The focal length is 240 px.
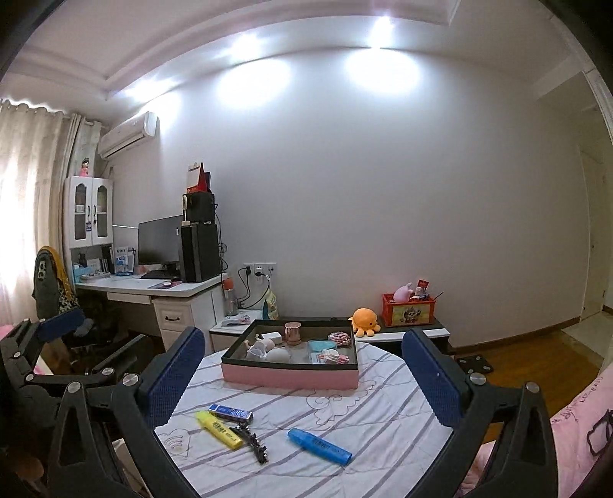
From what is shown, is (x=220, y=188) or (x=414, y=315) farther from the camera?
(x=220, y=188)

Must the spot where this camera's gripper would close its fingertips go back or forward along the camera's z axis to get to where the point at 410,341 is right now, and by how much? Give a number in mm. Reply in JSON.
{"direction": "back", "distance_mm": 30}

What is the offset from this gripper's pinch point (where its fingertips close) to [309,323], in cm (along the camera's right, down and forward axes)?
(2.1, 13.3, 51.1)

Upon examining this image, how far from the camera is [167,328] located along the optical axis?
1237mm

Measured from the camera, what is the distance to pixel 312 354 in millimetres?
491

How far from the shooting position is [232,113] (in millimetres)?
1553

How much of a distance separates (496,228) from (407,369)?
5.346 ft

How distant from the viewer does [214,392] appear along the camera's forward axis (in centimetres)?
39.7

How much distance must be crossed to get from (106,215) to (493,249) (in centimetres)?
356.2

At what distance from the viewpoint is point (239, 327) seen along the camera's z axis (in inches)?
54.60

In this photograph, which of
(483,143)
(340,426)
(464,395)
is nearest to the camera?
(464,395)

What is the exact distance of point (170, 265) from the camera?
168.2 centimetres

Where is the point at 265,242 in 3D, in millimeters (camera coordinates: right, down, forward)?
(-250, -138, 1634)

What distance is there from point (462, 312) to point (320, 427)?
166.5cm

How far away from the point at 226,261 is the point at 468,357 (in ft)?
6.654

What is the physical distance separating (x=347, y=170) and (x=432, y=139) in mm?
709

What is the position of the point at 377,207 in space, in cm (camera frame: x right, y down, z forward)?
(50.6, -36.8, 148.3)

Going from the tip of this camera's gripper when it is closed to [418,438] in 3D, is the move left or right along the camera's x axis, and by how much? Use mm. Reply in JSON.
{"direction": "right", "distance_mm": 171}

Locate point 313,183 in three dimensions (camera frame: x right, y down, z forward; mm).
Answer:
(80, -533, 1530)

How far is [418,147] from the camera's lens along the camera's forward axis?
1377mm

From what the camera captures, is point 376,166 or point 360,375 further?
point 376,166

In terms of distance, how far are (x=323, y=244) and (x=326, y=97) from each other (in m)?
1.107

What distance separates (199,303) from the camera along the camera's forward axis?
4.231ft

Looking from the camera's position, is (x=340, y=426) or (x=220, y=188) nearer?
(x=340, y=426)

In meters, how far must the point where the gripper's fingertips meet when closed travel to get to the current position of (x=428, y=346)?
0.068

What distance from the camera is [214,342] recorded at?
1.369 m

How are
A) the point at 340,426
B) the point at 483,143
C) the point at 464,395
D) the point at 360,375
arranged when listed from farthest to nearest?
the point at 483,143 > the point at 360,375 > the point at 340,426 > the point at 464,395
